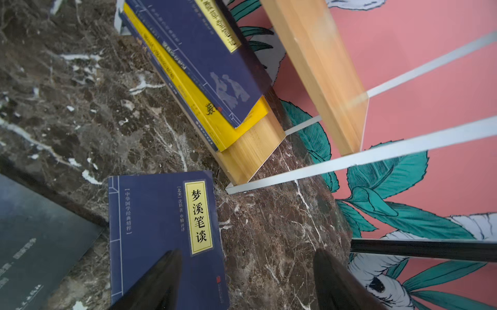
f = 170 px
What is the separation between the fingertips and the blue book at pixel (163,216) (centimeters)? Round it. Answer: I estimate 17cm.
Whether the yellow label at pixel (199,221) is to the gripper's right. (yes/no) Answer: no
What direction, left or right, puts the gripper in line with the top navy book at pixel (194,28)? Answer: Pretty sure it's left.
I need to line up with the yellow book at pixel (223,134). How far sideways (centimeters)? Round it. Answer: About 3cm left.
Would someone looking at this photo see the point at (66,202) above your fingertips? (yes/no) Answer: Yes.
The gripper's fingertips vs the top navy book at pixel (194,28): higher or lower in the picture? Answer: In the picture, the gripper's fingertips appear lower than the top navy book at pixel (194,28).
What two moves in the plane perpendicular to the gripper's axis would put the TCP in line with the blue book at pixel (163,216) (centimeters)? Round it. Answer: Move the gripper 11cm left and 8cm down.
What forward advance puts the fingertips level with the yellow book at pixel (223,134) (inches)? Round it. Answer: About 7in.
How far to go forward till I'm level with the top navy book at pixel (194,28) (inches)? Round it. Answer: Roughly 9in ahead of the tips.
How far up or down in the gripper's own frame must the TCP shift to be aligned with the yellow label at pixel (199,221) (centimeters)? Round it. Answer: You'd move 10cm down.
